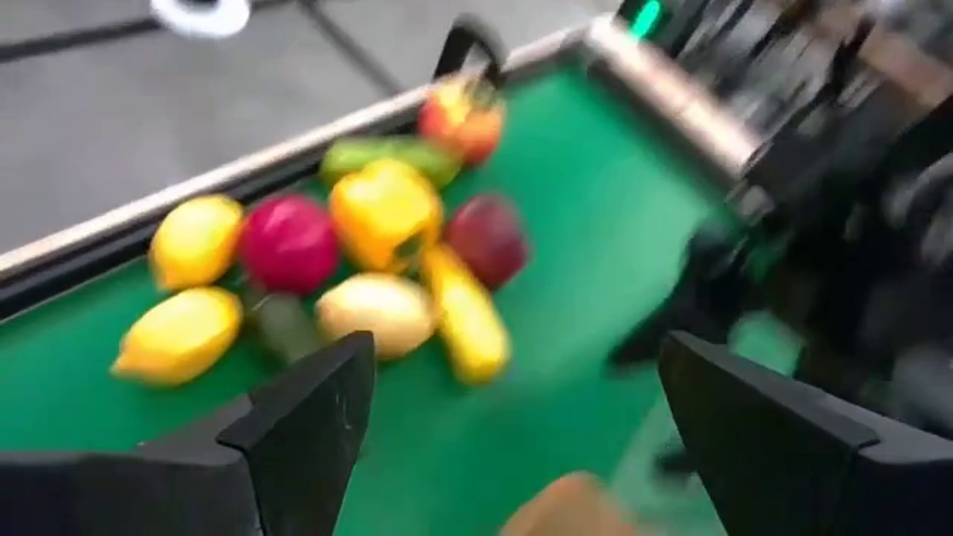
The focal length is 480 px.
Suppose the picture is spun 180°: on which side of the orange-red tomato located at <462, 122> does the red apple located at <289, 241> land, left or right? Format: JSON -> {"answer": "right"}
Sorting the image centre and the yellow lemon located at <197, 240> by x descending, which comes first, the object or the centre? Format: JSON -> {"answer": "the centre"}
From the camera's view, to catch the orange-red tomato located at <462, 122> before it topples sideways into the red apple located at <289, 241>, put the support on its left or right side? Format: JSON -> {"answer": "left"}
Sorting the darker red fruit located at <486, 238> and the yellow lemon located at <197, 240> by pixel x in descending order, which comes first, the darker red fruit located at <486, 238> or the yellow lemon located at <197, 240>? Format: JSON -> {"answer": "the darker red fruit"}
